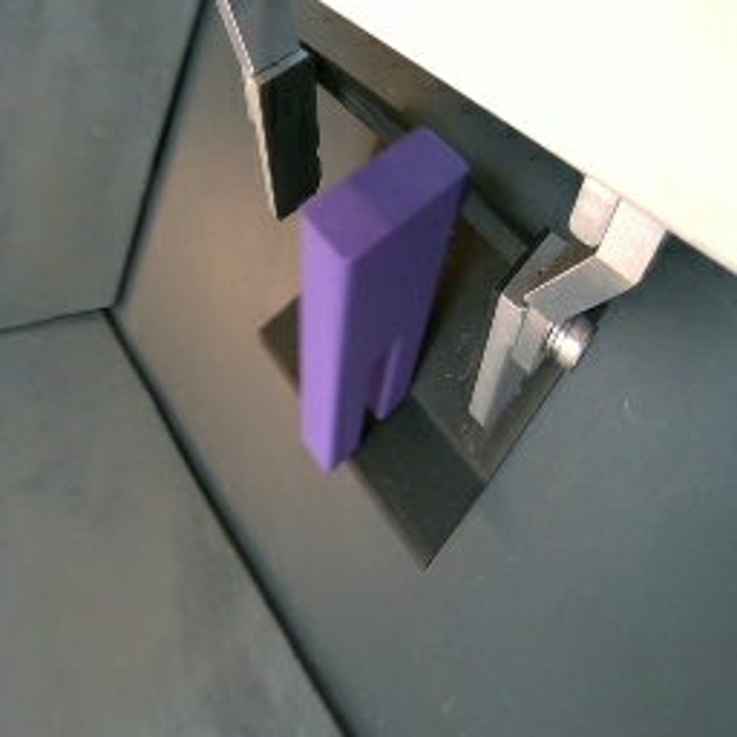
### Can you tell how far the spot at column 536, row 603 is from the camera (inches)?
Around 8.0 in.

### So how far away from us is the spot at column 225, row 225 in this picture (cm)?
The camera is 28.9 cm from the spot at column 225, row 225.

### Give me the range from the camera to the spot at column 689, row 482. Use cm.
Roughly 16.8 cm from the viewpoint.

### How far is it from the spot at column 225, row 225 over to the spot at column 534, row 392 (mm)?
204 mm

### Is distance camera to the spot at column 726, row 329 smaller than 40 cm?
yes

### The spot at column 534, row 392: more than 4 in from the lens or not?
yes

